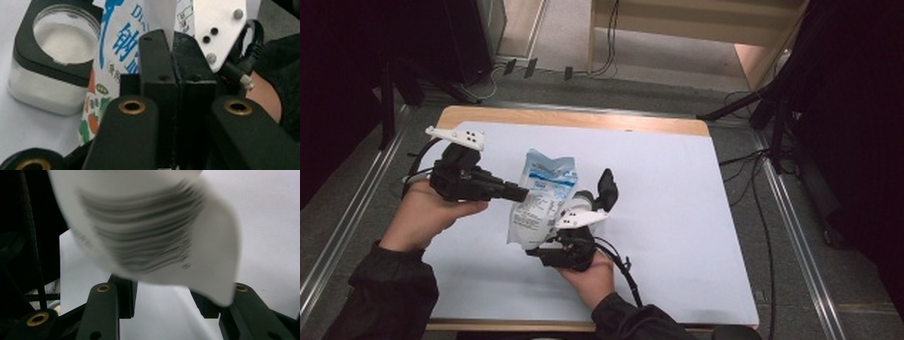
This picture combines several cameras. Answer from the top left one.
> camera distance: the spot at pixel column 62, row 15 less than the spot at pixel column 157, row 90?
no
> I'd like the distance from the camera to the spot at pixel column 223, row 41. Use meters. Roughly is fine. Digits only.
0.18
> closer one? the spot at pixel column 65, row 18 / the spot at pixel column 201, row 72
spot at pixel column 201, row 72
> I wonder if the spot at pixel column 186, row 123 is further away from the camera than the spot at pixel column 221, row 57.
no
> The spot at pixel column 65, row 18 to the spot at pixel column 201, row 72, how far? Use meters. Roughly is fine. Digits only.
0.20
